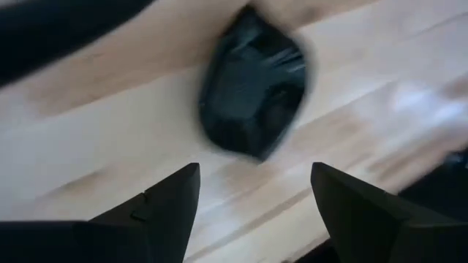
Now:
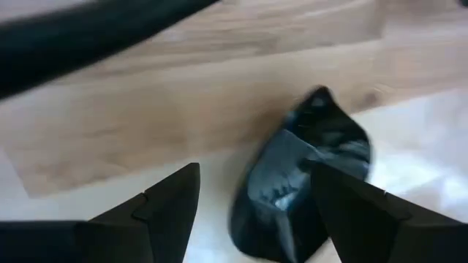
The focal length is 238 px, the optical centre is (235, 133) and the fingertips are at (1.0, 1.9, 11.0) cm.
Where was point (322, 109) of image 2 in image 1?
[255, 26]
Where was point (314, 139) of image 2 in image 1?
[255, 55]
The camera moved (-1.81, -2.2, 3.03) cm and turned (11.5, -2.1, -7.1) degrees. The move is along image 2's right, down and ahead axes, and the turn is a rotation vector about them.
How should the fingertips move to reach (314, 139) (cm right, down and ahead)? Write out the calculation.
Same point in image 1: (255, 55)
Lens distortion: small
With the camera's turn undone = (255, 55) rotated by (-11.5, 2.1, 7.1) degrees = (269, 108)
Shift in x = 269 − 314 = -45 px
Pixels from centre = 269 − 235 = 34 px
Depth = (focal length × move right − pixels from centre × move ahead) ÷ shift = (238 × (-1.81) − 34 × 3.03) ÷ (-45) = (-430.78 − 103.02) ÷ (-45) = -533.8 ÷ (-45) = 11.9 cm
Right of the camera = (x − centre x) × depth ÷ focal length = (314 − 235) × 11.9 ÷ 238 = 4.0 cm
Down from the camera = (y − centre y) × depth ÷ focal length = (139 − 133) × 11.9 ÷ 238 = 0.3 cm
Offset = (right, down, depth) − fingertips = (4.0, 0.3, 11.9) − (1.0, 1.9, 11.0) = (3.0, -1.6, 0.9) cm
Between the fingers? maybe
